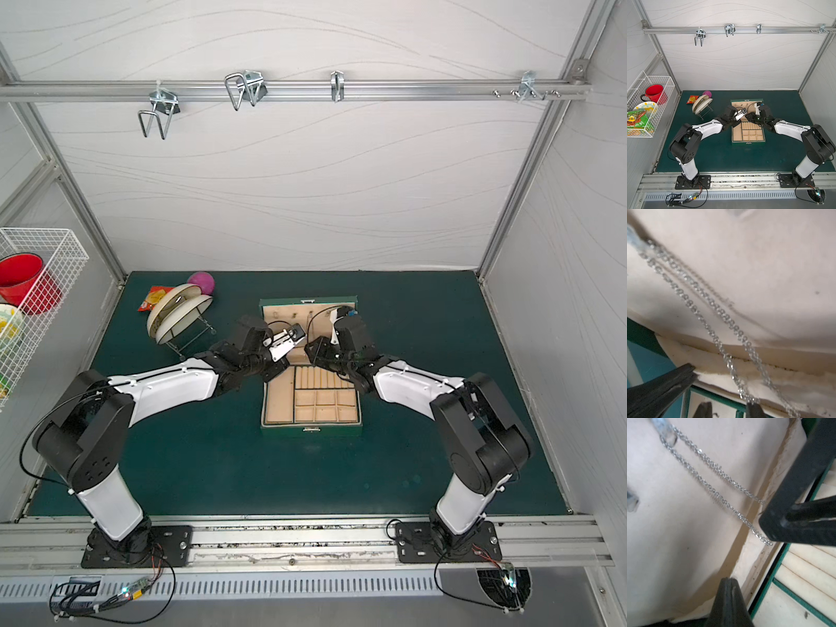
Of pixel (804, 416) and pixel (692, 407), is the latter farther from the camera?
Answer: yes
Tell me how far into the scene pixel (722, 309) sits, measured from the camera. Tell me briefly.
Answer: Somewhere near 8.9 cm.
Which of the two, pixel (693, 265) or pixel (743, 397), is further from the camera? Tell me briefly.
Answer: My answer is pixel (743, 397).
